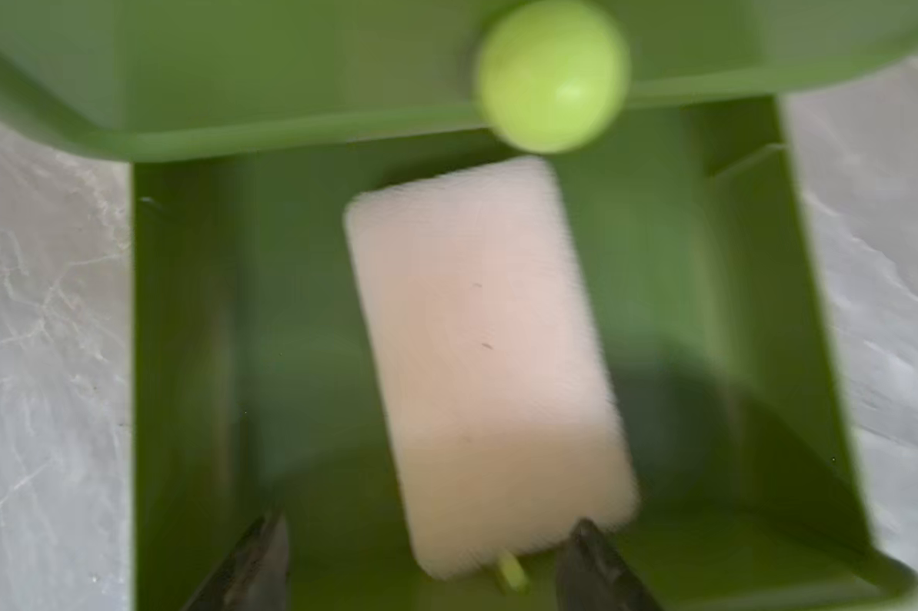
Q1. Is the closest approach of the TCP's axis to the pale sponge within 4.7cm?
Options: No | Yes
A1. Yes

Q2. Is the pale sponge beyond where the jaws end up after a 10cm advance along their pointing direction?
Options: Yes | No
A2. No

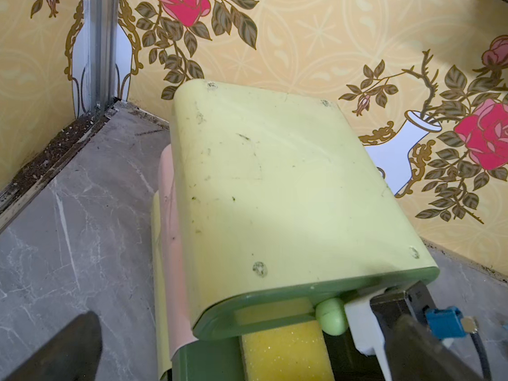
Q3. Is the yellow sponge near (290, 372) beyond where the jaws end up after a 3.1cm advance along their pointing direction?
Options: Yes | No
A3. Yes

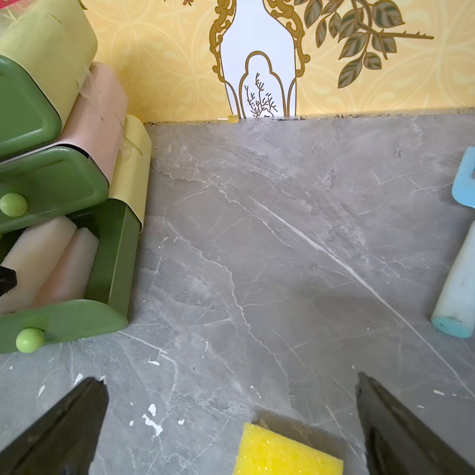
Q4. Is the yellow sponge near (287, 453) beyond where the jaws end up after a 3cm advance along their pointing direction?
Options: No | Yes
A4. Yes

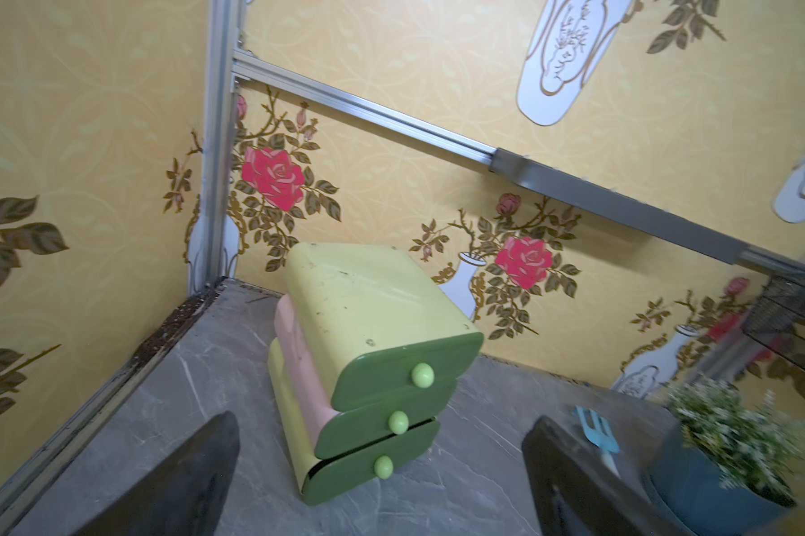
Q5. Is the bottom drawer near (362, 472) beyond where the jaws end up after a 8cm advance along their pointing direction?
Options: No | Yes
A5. Yes

